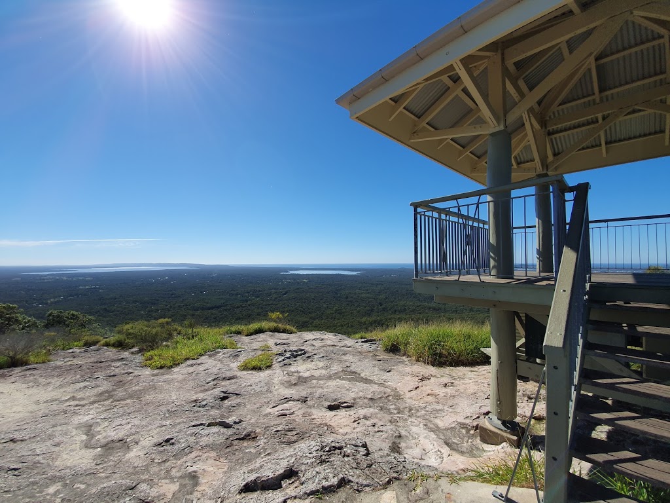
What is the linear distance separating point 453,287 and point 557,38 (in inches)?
122

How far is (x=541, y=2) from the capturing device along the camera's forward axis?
9.50 ft

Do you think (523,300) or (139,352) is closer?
(523,300)

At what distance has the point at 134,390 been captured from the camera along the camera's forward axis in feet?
20.4

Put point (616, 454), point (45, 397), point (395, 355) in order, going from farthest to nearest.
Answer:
point (395, 355) → point (45, 397) → point (616, 454)

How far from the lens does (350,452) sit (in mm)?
3551

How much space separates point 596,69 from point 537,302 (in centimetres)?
478

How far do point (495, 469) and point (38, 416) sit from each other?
667 cm

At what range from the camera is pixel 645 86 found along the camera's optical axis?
212 inches

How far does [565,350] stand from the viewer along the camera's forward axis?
75.3 inches

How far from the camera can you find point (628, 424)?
7.25 feet

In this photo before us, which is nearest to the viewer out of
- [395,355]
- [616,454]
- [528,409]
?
[616,454]

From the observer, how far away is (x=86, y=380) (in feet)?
22.3

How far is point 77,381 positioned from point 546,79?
32.5 ft

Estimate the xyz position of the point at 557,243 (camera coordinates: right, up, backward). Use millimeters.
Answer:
(2212, 81, -3107)

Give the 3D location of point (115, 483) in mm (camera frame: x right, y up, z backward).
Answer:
(-2342, -2467, -3328)

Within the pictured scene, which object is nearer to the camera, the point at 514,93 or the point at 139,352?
the point at 514,93

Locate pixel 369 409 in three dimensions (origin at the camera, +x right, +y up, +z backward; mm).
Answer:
(546, -2511, -4957)

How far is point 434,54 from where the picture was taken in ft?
12.1

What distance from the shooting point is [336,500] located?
2.80 meters

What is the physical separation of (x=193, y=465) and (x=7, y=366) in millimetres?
7918

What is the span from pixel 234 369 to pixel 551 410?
6.70 m
